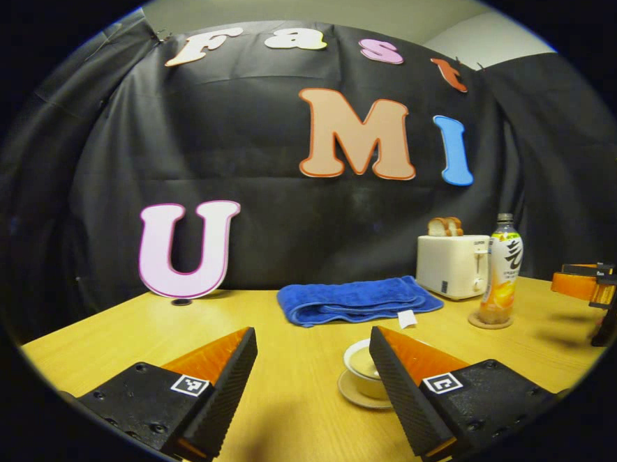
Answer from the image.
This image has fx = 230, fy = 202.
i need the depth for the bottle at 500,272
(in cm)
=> 25.6 centimeters
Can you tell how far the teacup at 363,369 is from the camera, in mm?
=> 142 millimeters
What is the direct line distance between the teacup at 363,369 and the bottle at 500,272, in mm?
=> 293 millimeters
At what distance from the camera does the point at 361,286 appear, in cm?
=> 52.9 centimeters
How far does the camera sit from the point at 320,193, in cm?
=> 58.2 centimeters
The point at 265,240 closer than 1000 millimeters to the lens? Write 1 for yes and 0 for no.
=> 1
